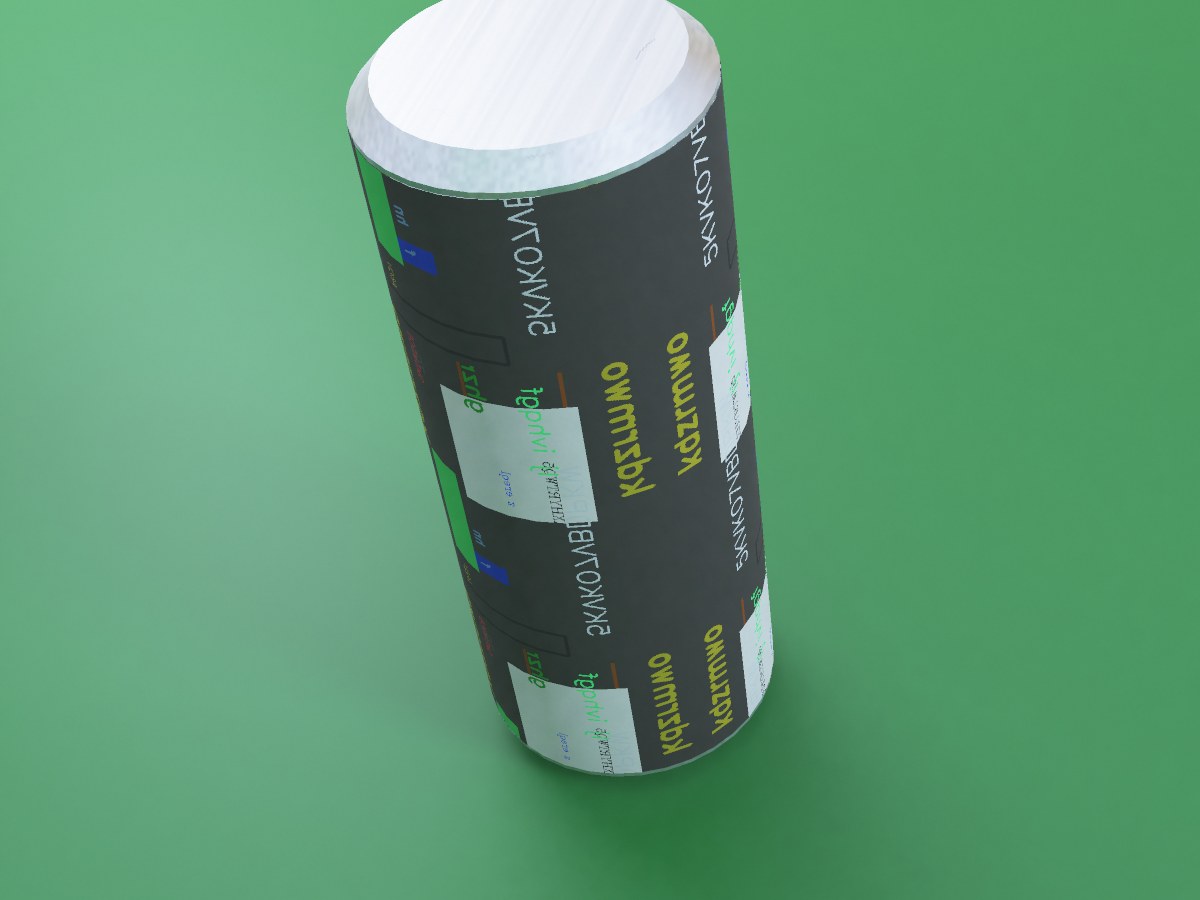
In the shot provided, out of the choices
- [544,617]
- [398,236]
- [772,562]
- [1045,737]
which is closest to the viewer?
[398,236]

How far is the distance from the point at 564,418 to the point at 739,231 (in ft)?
0.612

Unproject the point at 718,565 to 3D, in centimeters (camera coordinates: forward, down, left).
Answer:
(30.0, 1.9, -1.9)

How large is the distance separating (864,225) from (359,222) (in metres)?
0.126

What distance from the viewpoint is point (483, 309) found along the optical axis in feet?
0.838

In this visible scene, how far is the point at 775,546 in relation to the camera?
367mm

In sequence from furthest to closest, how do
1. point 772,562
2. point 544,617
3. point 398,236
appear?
point 772,562
point 544,617
point 398,236

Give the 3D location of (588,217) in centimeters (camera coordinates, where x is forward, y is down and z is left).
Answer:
(24.4, -3.1, 0.2)

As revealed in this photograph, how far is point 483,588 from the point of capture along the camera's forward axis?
1.004 feet

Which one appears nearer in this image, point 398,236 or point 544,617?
point 398,236

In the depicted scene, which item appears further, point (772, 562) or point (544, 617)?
point (772, 562)

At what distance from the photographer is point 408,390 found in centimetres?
41.6

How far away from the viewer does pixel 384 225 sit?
0.258 metres

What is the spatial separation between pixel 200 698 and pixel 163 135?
20.6 cm

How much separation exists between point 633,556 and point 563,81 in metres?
0.077

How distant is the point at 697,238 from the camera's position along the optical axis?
0.847 ft

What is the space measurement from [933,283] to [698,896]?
16.8 centimetres

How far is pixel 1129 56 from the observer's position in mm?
477

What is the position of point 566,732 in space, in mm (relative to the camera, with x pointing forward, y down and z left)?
(321, 49, 6)

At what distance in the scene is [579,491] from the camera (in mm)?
277

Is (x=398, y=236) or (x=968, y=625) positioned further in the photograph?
(x=968, y=625)

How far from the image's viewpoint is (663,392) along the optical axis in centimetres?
26.9

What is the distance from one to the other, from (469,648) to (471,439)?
9.0 cm
